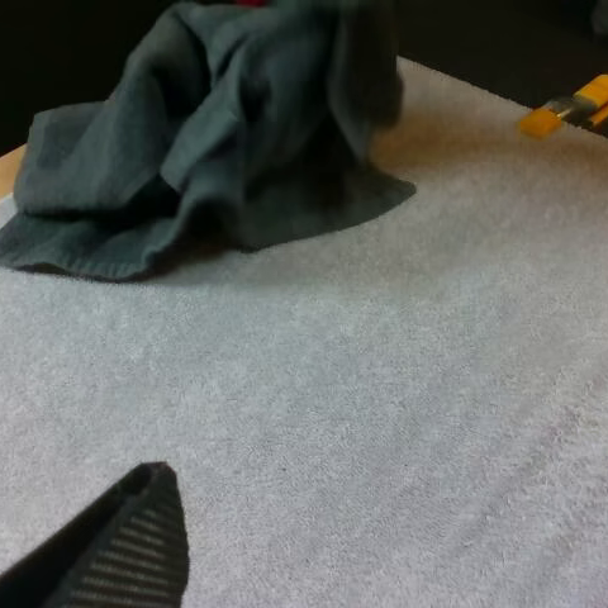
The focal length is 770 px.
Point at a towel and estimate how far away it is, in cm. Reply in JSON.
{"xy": [229, 136], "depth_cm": 51.7}
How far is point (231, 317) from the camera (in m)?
0.52
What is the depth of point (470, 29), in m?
1.15
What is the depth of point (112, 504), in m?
0.09
